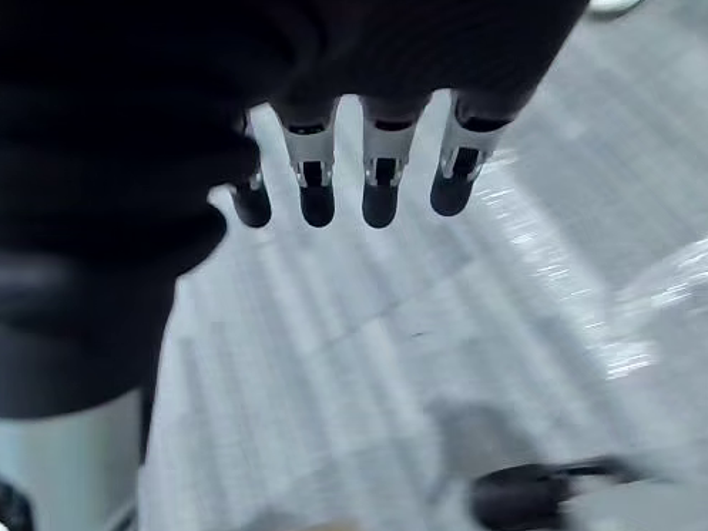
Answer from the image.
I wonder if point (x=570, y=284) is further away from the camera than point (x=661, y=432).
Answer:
Yes.
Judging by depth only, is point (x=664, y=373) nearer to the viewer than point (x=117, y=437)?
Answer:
No.
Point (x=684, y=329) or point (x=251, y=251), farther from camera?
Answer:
Farther: point (x=251, y=251)
